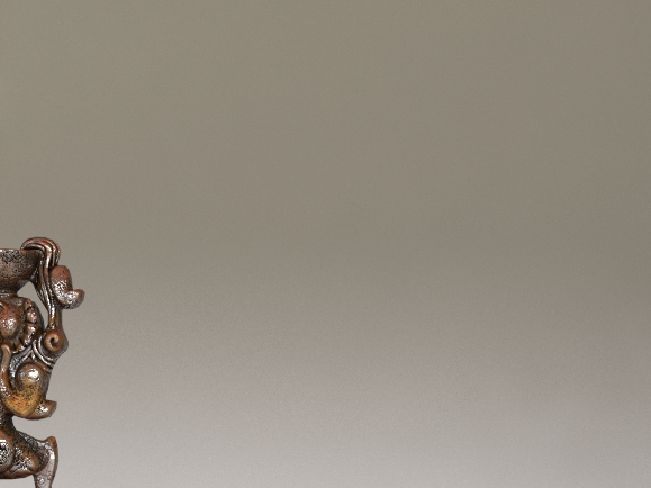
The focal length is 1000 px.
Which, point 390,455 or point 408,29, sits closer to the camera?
point 390,455

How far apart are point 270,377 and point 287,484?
0.97 ft

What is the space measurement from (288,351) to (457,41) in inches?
41.1

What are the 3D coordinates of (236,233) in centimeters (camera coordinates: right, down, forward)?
(-25, -3, 281)

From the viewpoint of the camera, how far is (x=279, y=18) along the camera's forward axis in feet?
9.55

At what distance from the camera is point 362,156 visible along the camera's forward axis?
114 inches

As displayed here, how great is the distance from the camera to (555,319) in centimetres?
293

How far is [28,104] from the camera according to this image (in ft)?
9.05

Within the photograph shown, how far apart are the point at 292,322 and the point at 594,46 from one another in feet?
4.04

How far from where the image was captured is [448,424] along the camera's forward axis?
283 cm

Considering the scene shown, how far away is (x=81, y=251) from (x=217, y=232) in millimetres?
383

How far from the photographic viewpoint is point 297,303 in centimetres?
281

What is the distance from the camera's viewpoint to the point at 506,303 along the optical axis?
2.91 meters

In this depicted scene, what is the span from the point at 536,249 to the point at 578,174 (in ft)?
0.85

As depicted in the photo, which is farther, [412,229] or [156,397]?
[412,229]

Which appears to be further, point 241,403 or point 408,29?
point 408,29

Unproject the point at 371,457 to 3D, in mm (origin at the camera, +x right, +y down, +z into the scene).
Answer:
(128, 594, 2784)

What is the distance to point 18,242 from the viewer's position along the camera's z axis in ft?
8.87

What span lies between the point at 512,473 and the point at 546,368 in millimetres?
317

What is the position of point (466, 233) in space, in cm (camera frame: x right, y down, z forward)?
(40, -3, 292)

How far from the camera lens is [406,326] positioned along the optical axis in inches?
112
